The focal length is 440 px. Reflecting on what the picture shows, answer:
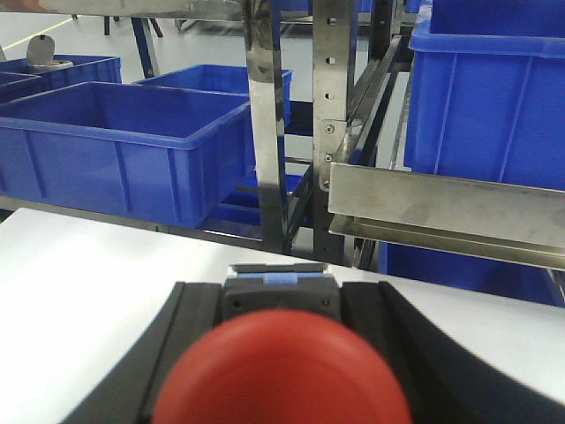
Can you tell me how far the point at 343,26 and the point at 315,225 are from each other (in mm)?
340

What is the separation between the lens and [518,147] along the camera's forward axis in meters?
0.459

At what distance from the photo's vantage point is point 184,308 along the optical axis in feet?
0.342

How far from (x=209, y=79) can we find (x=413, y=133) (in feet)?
3.541

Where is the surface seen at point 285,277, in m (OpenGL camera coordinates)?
(0.001, -0.021, -0.115)

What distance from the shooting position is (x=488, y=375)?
0.079 metres

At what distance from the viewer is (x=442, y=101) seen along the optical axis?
460 mm

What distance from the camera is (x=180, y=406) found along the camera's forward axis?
7.4 centimetres

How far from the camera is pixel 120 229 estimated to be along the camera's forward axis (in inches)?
28.12

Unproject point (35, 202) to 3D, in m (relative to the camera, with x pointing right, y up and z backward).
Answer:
(-0.487, -0.010, -0.867)

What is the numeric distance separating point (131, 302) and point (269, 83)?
1.149 ft

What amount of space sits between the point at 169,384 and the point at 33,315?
0.602 metres

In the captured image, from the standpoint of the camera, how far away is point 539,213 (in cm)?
47.4

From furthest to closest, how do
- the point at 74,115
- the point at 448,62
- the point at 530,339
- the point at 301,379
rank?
1. the point at 74,115
2. the point at 530,339
3. the point at 448,62
4. the point at 301,379

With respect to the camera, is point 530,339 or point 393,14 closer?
point 530,339

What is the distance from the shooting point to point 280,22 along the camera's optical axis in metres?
0.561

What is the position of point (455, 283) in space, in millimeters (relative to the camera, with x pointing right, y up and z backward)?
(440, -219, -1117)

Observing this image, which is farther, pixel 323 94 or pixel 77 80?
pixel 77 80

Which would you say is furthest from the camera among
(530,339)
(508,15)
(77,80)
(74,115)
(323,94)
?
(77,80)

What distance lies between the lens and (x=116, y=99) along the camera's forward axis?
109.5cm

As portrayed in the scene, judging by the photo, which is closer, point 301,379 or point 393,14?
point 301,379

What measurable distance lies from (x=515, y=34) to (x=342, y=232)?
0.526 meters

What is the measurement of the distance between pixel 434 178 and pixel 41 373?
505mm
